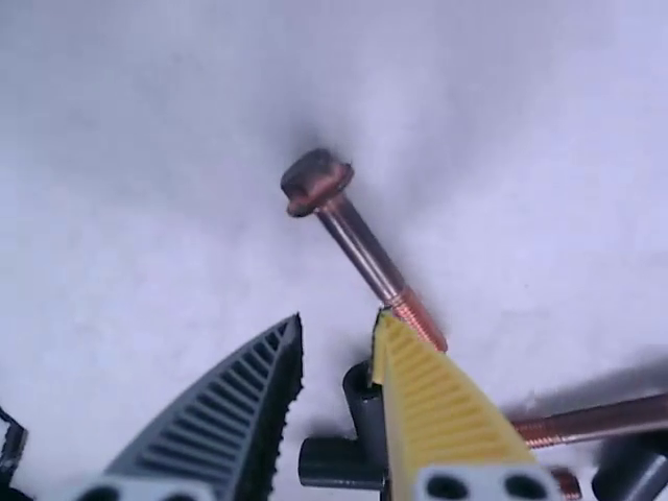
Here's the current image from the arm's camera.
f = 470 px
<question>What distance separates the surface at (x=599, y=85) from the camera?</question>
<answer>113 mm</answer>
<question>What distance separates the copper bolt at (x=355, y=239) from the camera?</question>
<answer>134 mm</answer>
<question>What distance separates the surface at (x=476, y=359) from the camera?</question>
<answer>157 mm</answer>
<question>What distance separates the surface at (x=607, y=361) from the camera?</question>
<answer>150 mm</answer>
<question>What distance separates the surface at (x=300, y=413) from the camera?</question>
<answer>181 mm</answer>
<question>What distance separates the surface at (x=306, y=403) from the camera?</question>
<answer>178 mm</answer>
